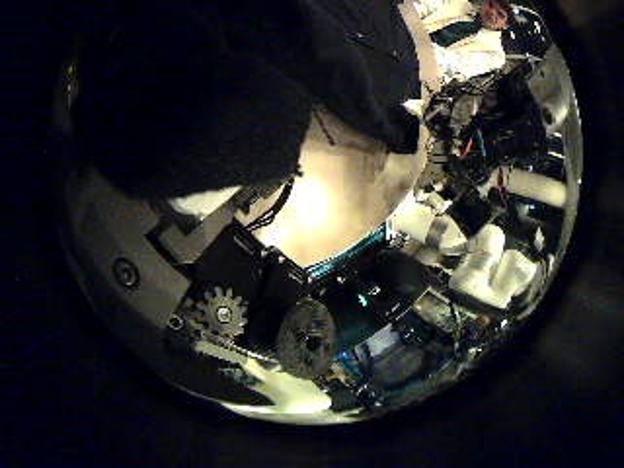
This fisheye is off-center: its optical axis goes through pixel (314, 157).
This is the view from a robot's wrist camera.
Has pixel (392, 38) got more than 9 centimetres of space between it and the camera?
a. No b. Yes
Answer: b
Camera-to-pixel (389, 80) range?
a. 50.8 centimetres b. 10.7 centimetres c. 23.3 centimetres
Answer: c
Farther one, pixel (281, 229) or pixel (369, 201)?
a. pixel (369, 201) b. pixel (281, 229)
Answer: a
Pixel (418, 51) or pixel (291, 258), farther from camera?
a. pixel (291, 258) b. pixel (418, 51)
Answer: b
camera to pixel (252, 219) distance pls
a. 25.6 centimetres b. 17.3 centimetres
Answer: b
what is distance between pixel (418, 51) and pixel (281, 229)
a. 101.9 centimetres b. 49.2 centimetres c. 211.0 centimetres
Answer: b
